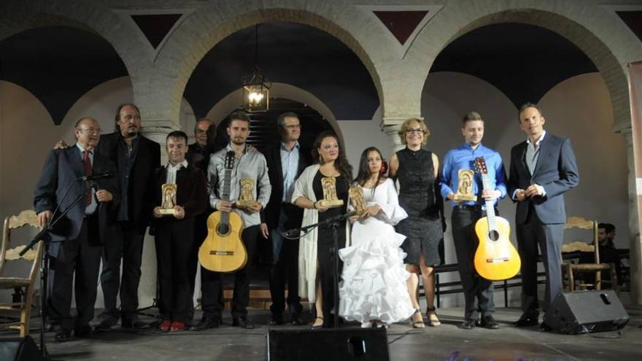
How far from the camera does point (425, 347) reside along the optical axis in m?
4.07

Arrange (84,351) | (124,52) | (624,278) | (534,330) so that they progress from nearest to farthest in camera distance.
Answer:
(84,351) → (534,330) → (124,52) → (624,278)

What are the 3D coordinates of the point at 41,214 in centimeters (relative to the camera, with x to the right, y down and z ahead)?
(-199, 24, 439)

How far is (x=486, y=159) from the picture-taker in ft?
16.6

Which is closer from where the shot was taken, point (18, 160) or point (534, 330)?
point (534, 330)

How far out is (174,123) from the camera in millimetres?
6457

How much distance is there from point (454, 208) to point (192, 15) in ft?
11.7

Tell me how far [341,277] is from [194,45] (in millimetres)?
3266

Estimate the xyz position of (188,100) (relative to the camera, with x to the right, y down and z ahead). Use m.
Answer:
(-1.99, -1.20, 9.23)

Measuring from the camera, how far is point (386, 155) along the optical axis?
9.09 meters

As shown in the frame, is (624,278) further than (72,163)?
Yes

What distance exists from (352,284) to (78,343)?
6.49 ft

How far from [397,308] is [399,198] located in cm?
99

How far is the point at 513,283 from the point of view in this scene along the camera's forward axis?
877 cm

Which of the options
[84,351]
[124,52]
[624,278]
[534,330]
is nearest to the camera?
[84,351]

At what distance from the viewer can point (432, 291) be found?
5074 mm

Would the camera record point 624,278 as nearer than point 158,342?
No

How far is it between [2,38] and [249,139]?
7462 millimetres

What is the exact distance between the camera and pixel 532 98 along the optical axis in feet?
29.7

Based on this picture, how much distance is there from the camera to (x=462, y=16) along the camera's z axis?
6.61m

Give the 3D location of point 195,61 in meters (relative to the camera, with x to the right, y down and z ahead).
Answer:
(-1.38, -1.30, 6.73)

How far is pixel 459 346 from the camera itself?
410 centimetres

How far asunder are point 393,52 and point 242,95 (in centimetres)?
362
